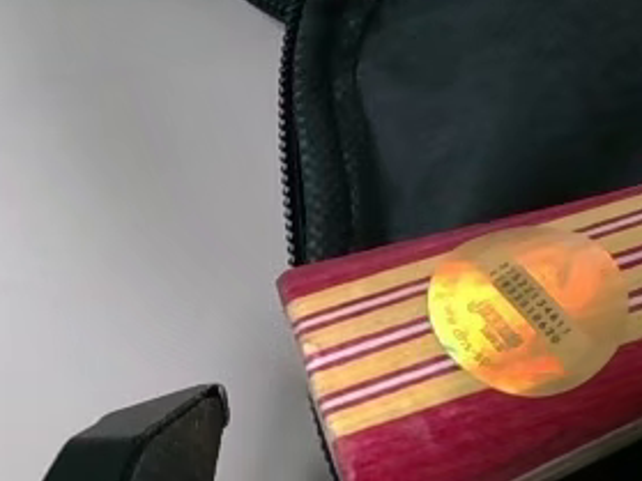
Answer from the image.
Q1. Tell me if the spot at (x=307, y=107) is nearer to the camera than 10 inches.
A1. yes

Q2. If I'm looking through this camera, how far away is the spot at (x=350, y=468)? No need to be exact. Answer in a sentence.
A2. The spot at (x=350, y=468) appears at a camera distance of 4 inches.

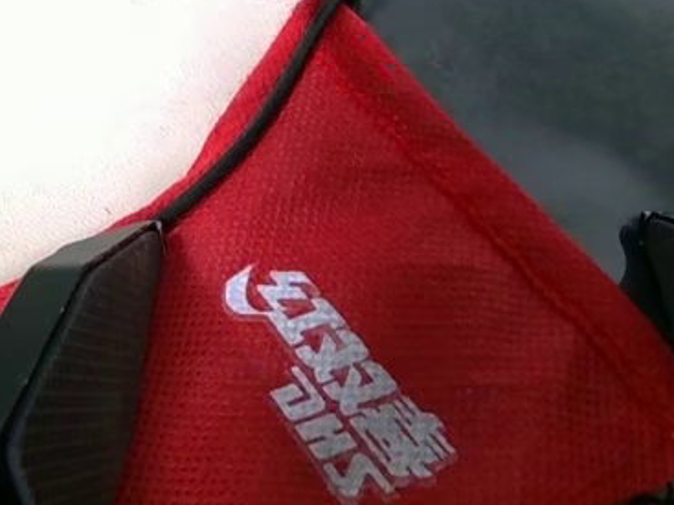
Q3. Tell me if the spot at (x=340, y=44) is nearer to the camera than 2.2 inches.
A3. no

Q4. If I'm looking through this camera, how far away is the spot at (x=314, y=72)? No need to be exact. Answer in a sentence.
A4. The spot at (x=314, y=72) appears at a camera distance of 4 inches.

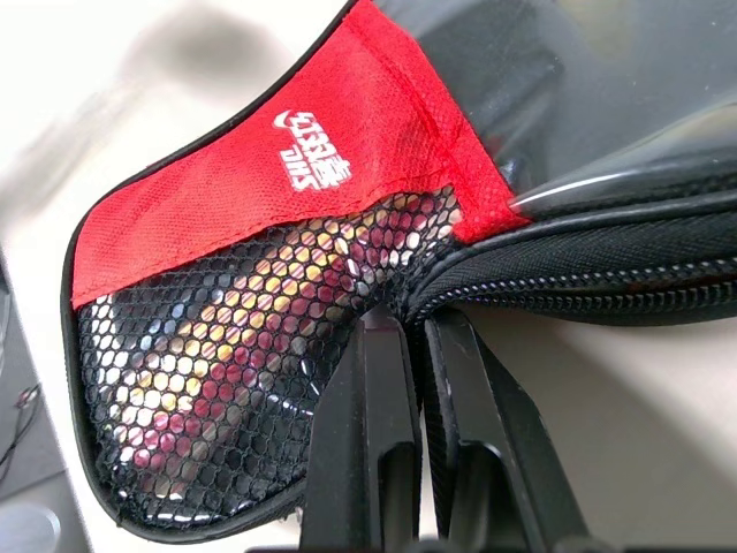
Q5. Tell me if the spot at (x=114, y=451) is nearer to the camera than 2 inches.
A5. no

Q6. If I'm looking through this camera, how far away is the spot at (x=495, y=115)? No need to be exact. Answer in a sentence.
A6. The spot at (x=495, y=115) appears at a camera distance of 4 inches.

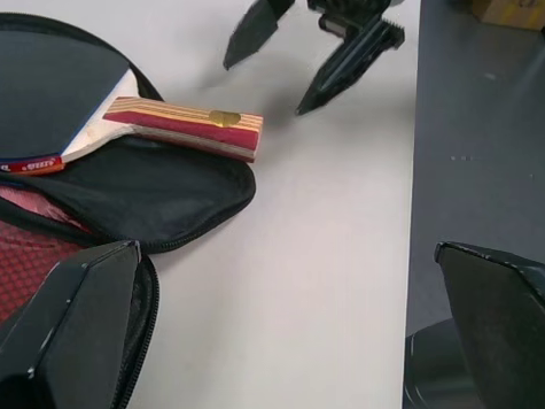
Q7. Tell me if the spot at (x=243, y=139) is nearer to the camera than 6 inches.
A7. no

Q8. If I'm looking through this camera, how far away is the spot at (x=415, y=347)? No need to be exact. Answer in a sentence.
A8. The spot at (x=415, y=347) appears at a camera distance of 16 inches.

